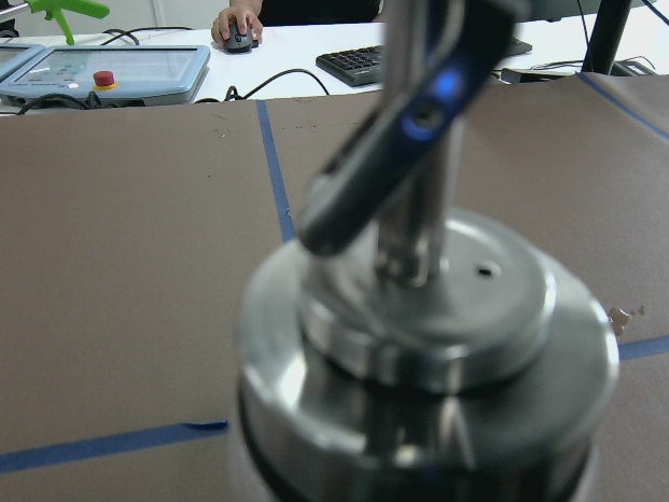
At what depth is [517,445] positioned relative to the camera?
0.111 metres

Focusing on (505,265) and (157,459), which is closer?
(505,265)

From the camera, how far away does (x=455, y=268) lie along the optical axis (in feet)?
0.417

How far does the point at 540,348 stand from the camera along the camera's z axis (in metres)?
0.119

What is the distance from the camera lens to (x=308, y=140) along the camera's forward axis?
0.482 meters

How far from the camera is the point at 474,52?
3.53 inches

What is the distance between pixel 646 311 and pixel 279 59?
32.80 inches

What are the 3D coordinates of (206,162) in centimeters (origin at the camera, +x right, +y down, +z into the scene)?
(-11.4, -7.9, 44.4)

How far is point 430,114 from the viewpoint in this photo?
9.5 cm

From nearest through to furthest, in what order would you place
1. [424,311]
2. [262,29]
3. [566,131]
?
1. [424,311]
2. [566,131]
3. [262,29]

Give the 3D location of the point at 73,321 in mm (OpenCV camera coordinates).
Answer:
(-153, 41, 293)

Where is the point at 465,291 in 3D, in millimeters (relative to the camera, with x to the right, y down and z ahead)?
(32, 10, 121)

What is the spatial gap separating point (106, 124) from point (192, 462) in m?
0.390

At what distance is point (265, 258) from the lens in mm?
343

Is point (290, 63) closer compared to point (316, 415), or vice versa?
point (316, 415)

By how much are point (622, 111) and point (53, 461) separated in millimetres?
608

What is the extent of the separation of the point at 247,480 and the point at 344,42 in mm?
1061

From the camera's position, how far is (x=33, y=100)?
739 millimetres

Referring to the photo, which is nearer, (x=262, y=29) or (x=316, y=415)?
(x=316, y=415)

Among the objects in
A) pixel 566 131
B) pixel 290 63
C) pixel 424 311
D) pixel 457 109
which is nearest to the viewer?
pixel 457 109

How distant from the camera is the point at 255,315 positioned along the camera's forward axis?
0.131 metres

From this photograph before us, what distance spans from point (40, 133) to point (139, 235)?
21.7 centimetres

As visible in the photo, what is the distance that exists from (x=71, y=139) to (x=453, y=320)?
471mm
